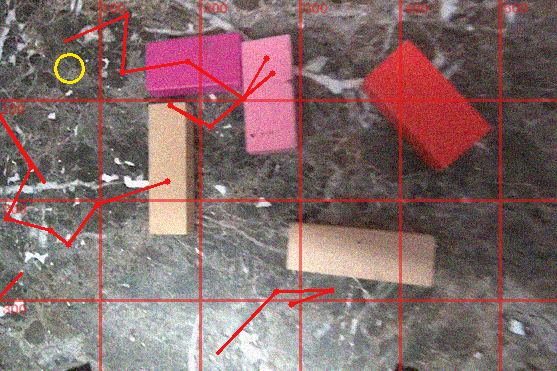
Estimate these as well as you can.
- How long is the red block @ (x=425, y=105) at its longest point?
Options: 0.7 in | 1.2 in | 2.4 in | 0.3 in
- 2.4 in
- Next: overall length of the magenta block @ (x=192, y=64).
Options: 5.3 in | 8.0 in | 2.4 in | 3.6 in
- 2.4 in
